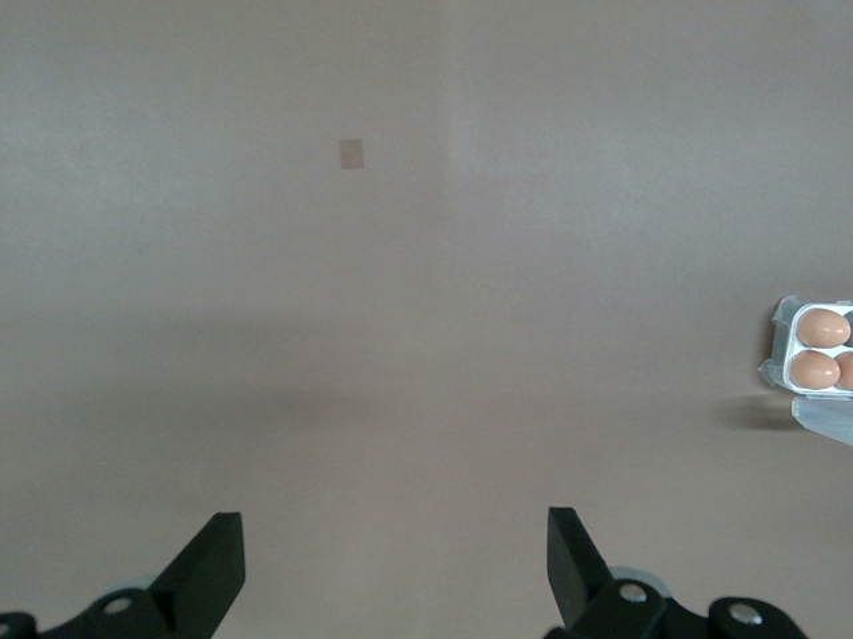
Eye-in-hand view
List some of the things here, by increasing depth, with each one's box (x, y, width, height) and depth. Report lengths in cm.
brown egg: [797, 309, 55, 40]; 53.5 cm
brown egg: [789, 350, 52, 40]; 53.6 cm
clear plastic egg carton: [760, 297, 93, 148]; 54.5 cm

